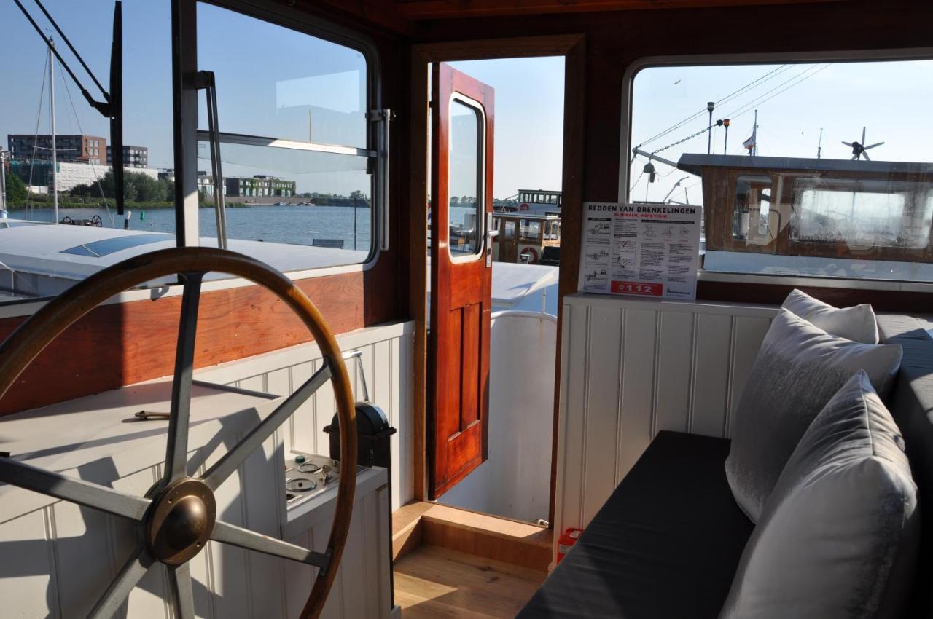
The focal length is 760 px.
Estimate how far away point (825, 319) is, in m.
1.873
